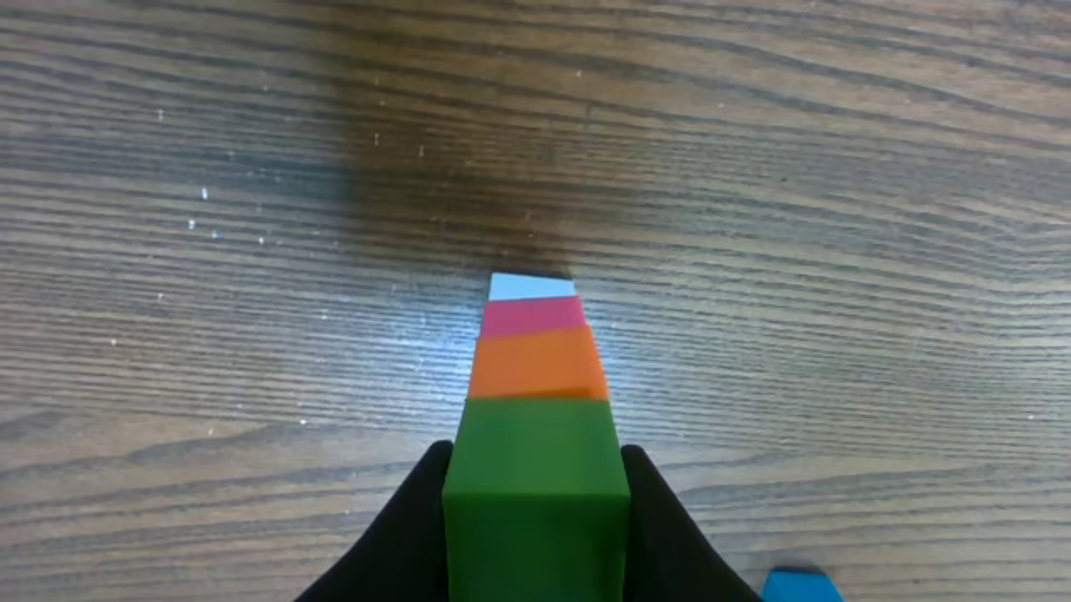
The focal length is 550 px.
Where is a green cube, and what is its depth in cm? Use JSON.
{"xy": [538, 485], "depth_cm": 7.3}
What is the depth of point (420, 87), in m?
0.15
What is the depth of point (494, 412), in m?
0.09
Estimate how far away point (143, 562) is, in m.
0.21
